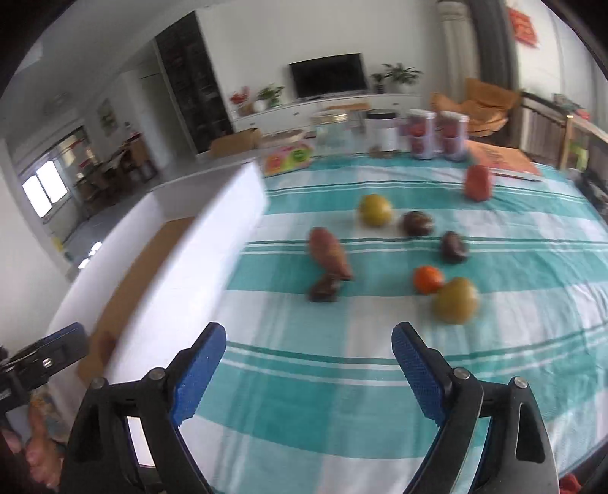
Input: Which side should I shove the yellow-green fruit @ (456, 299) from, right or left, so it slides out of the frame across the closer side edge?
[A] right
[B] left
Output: [B] left
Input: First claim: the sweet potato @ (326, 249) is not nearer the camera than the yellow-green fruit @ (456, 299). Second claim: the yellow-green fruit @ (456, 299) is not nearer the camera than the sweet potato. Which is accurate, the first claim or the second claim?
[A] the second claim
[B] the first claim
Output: [B] the first claim
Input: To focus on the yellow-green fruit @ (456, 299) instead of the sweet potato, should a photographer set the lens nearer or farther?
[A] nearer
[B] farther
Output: [A] nearer
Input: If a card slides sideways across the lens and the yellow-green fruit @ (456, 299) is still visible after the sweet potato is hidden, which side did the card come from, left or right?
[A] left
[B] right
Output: [A] left
